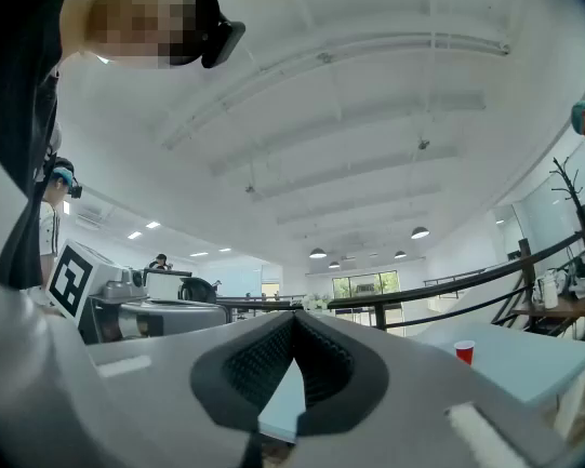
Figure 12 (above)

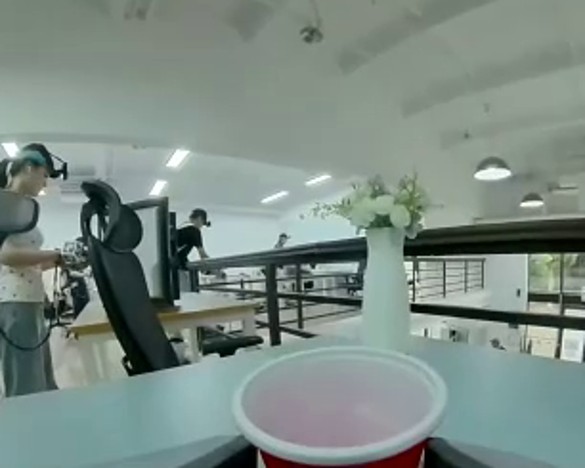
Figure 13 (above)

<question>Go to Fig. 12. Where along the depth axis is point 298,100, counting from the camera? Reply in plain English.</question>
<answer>Close to 6.8 feet.</answer>
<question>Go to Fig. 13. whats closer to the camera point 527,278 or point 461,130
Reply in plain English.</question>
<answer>Point 461,130 sits closer.</answer>
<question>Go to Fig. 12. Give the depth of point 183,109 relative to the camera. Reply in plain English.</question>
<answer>Point 183,109 sits about 6.0 feet away.</answer>
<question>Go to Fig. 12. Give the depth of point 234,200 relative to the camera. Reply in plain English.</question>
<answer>Roughly 13.7 feet.</answer>
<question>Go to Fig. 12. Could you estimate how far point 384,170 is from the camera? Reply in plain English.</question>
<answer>Somewhere near 12.1 feet.</answer>
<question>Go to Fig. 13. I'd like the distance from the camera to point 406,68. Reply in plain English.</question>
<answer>I'd say 12.7 feet.</answer>
